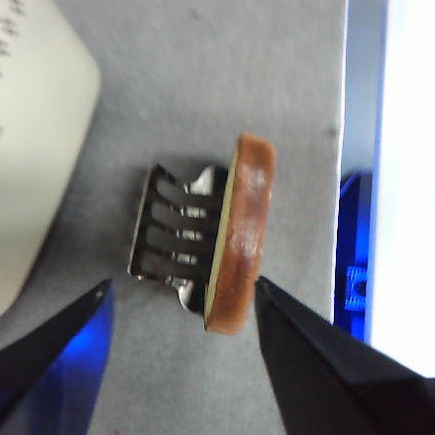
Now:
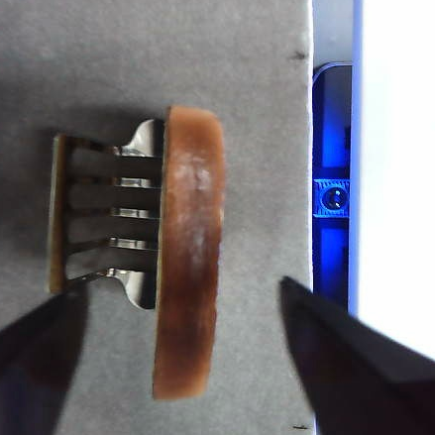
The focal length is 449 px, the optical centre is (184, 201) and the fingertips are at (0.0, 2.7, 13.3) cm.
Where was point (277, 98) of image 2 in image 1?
[313, 161]
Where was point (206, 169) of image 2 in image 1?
[262, 179]
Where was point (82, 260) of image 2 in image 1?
[152, 261]
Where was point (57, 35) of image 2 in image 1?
[153, 103]
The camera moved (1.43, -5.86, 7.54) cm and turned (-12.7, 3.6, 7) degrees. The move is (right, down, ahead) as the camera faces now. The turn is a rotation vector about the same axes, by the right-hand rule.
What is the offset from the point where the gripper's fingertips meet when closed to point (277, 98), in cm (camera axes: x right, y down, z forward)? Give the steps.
Match in image 1: (313, 161)
Lens distortion: small
Without the rotation = (313, 161) rotated by (12.7, -3.6, -7) degrees = (276, 44)
Shift in y = 44 − 98 = -54 px
Pixels from centre = 44 − 201 = -157 px
Depth = (focal length × move down − pixels from centre × move ahead) ÷ shift = (449 × (-5.86) − (-157) × 7.54) ÷ (-54) = (-2631.14 − (-1183.78)) ÷ (-54) = -1447.36 ÷ (-54) = 26.8 cm
Right of the camera = (x − centre x) × depth ÷ focal length = (277 − 184) × 26.8 ÷ 449 = 5.6 cm
Down from the camera = (y − centre y) × depth ÷ focal length = (98 − 201) × 26.8 ÷ 449 = -6.1 cm
Offset = (right, down, depth) − fingertips = (5.6, -6.1, 26.8) − (0.0, 2.7, 13.3) = (5.6, -8.8, 13.5) cm
Would the fingertips close on that exact spot? no
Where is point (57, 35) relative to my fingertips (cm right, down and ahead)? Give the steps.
Match in image 1: (153, 103)
Lens distortion: small
Without the rotation = (153, 103) rotated by (12.7, -3.6, -7) degrees = (102, -3)
Shift in x = 102 − 57 = 45 px
Pixels from centre = 102 − 184 = -82 px
Depth = (focal length × move right − pixels from centre × move ahead) ÷ shift = (449 × 1.43 − (-82) × 7.54) ÷ 45 = (642.07 − (-618.28)) ÷ 45 = 1260.35 ÷ 45 = 28.0 cm
Right of the camera = (x − centre x) × depth ÷ focal length = (57 − 184) × 28.0 ÷ 449 = -7.9 cm
Down from the camera = (y − centre y) × depth ÷ focal length = (35 − 201) × 28.0 ÷ 449 = -10.4 cm
Offset = (right, down, depth) − fingertips = (-7.9, -10.4, 28.0) − (0.0, 2.7, 13.3) = (-7.9, -13.1, 14.7) cm
Would the fingertips close on that exact spot? no
